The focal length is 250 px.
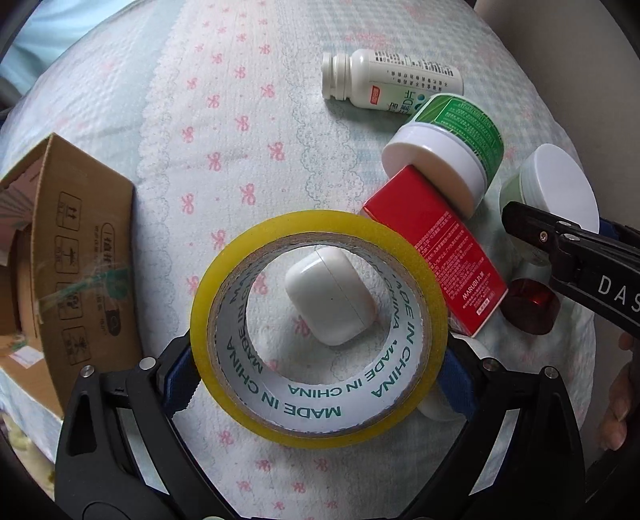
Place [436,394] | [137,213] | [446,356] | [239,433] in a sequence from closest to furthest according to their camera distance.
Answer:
[446,356] < [436,394] < [239,433] < [137,213]

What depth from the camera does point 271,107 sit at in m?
0.171

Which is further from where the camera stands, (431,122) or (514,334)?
(514,334)

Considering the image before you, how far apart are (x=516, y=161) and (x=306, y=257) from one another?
0.213m

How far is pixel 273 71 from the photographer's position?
175mm

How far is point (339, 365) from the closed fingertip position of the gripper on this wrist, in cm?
5.2

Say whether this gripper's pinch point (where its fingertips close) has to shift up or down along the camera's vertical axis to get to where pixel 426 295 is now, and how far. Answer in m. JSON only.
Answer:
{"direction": "up", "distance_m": 0.018}

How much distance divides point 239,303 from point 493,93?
0.301 m

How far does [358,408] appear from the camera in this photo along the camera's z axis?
84mm

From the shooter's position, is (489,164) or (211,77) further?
(211,77)

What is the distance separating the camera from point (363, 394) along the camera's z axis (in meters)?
0.092

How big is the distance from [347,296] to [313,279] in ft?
0.075

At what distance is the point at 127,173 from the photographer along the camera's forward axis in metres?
0.164

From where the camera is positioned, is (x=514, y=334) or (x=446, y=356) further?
(x=514, y=334)

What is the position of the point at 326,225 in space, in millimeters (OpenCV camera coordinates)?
(2, -6, 74)

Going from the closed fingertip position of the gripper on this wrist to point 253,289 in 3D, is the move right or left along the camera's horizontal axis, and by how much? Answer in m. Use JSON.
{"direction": "left", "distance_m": 0.044}

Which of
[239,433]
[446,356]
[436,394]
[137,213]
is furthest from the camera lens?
[137,213]

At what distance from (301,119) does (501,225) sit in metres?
0.181

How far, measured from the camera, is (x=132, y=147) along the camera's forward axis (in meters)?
0.165

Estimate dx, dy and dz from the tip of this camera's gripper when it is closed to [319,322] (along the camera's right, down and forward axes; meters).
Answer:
(-0.001, 0.012, 0.014)

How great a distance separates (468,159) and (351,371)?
0.484 feet

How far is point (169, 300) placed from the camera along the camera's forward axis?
0.504 feet

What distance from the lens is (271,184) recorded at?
16.4cm

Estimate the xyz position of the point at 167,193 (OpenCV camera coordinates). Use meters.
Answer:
(-0.119, -0.041, 0.163)

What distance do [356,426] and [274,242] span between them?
75 mm

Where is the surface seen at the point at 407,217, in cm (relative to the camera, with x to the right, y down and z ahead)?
(4.6, -1.5, 12.5)

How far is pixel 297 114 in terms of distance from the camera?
17.1 cm
